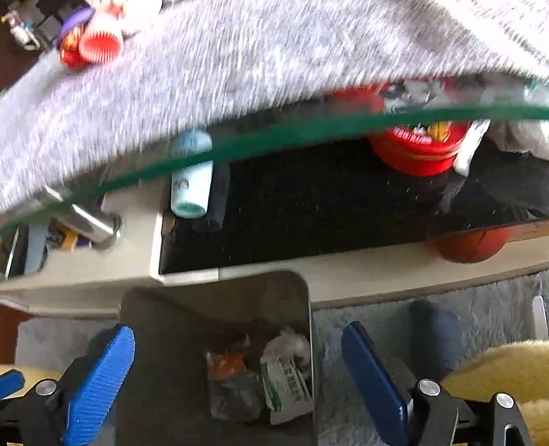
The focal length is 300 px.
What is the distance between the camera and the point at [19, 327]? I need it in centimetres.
The depth is 59.5 cm.

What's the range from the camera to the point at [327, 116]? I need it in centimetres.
Close to 10.1 cm.

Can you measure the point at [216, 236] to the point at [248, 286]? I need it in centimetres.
Close to 7.4 cm.

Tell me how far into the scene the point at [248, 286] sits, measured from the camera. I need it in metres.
Estimated at 0.245 m.

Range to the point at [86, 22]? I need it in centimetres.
Maybe 18.9 cm.

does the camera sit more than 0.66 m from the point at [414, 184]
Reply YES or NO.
NO

